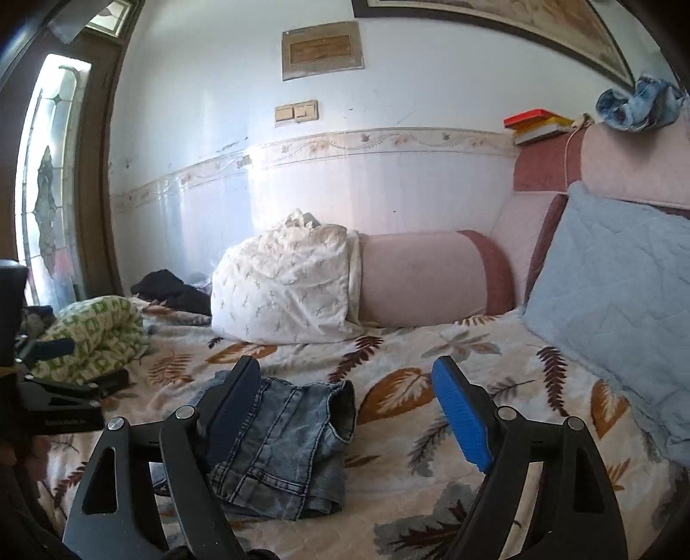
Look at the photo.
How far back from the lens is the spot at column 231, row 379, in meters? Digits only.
0.090
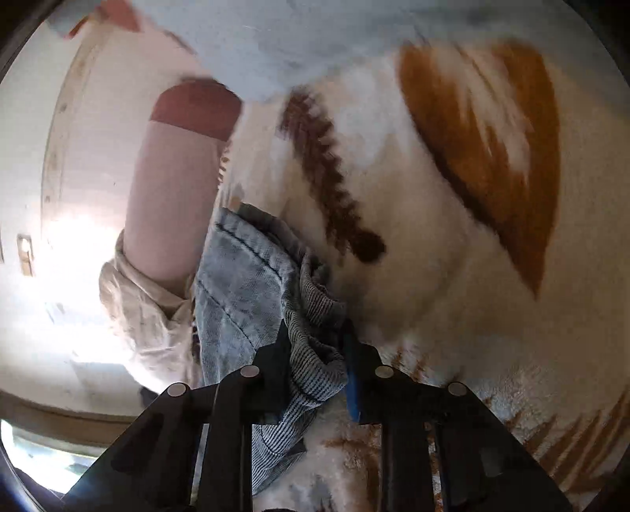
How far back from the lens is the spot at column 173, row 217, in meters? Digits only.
0.421
